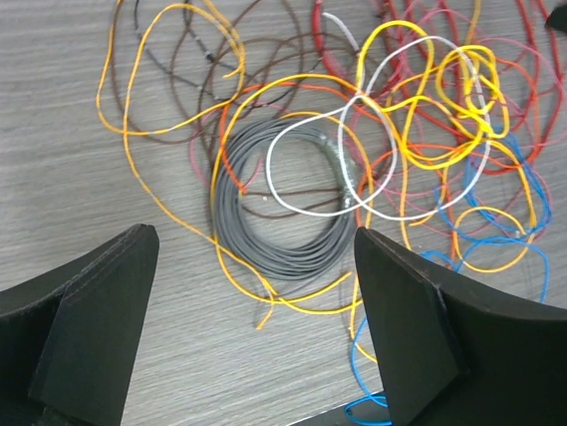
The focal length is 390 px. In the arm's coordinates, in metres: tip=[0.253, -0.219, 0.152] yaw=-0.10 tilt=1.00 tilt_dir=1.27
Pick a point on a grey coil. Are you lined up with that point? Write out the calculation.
Grey coil: at (306, 261)
Spot straight below the gripper: (200, 231)
Error right in the image ≈ 0.078 m
Error up in the image ≈ -0.023 m
Image right, in the arm's axes = (cos(yaw), sin(yaw)) = (cos(-0.10), sin(-0.10)) = (0.995, -0.100)
Image up, in the arm's axes = (-sin(yaw), cos(yaw)) = (0.100, 0.995)
Move = error right × image right + error up × image up = 0.078 × (0.995, -0.100) + (-0.023) × (0.100, 0.995) = (0.075, -0.031) m
New position = tip + move = (0.253, -0.219) + (0.075, -0.031) = (0.328, -0.250) m
Length of the move = √(0.075² + (-0.031)²) = 0.081 m
Lined up (within 0.02 m)? 0.081 ≥ 0.02, so no
